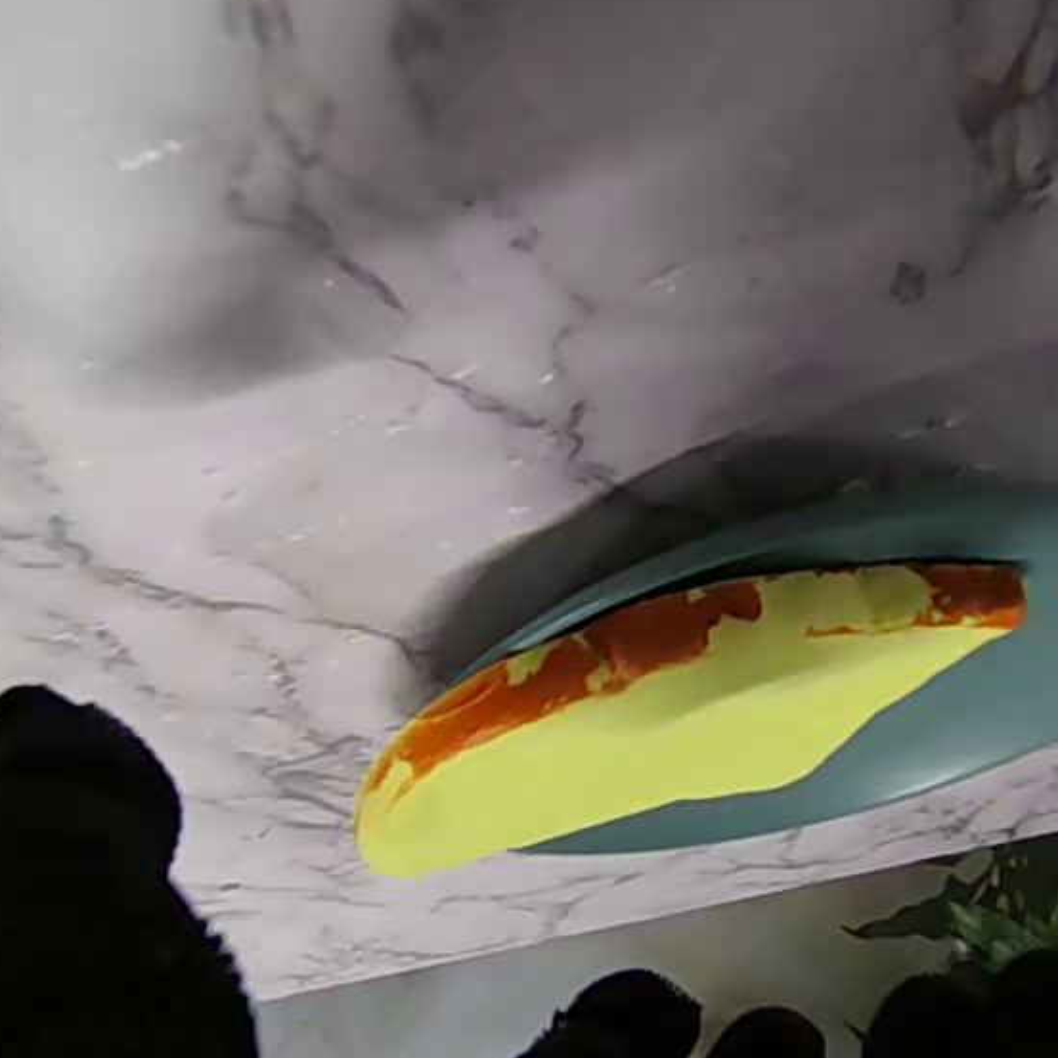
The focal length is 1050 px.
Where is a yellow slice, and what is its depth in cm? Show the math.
Pixel: (693, 703)
Edge pixels: (368, 776), (1019, 620)
Apparent span = √((1019 - 368)² + (776 - 620)²) = 669 px
True span ≈ 13.1 cm
Distance from the camera = focal length · true span / apparent span = 1050 · 13.1 / 669 = 20.6 cm
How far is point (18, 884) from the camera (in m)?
0.072
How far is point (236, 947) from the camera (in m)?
0.409
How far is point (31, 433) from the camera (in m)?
0.136
